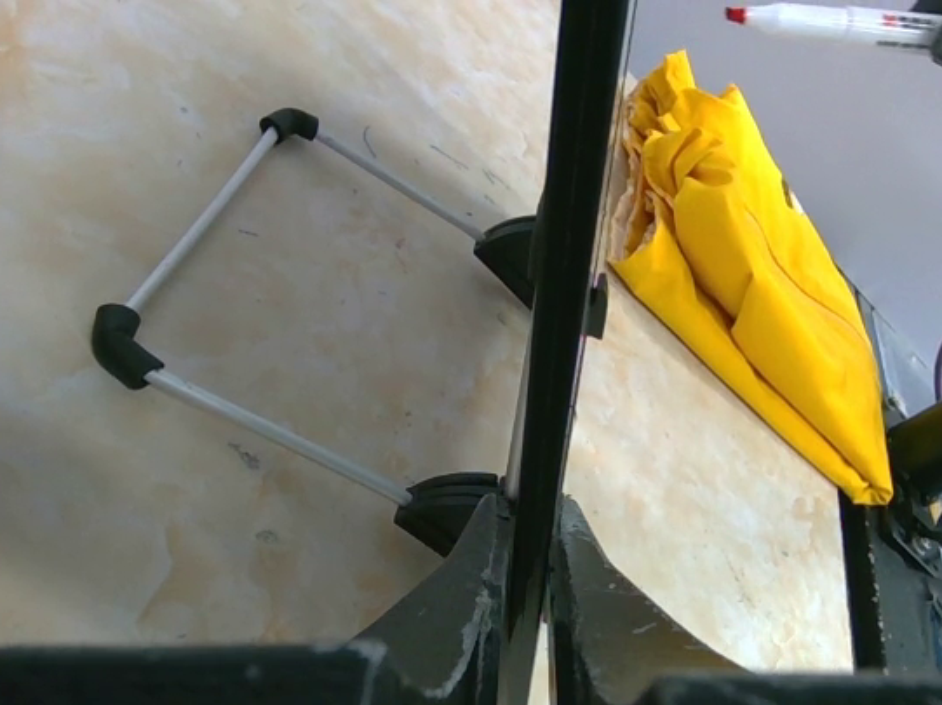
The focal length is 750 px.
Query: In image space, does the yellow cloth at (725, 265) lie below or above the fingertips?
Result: Above
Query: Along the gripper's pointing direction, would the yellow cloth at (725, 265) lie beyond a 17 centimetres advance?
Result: Yes
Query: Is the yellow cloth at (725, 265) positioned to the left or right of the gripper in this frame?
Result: Right
